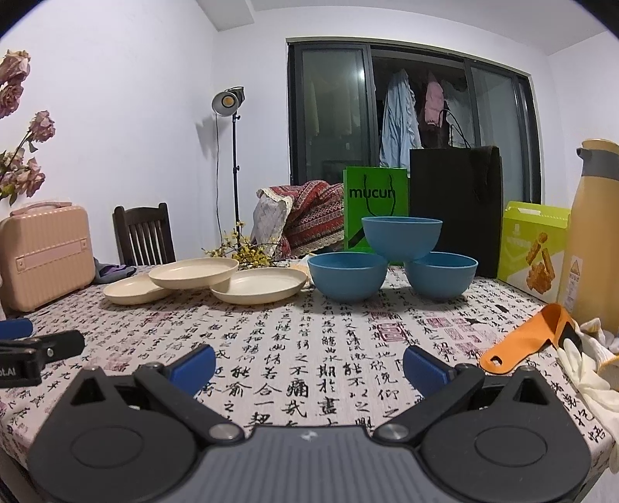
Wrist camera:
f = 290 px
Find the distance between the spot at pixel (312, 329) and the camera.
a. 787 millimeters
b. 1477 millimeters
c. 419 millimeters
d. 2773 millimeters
c
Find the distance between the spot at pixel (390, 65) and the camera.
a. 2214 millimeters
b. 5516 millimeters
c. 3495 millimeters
a
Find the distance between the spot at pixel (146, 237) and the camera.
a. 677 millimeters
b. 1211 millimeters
b
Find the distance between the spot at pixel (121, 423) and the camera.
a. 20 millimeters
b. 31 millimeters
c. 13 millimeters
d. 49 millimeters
d
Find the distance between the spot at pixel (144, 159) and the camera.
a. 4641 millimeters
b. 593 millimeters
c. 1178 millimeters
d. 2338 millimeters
c
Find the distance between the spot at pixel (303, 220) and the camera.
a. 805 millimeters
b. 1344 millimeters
b
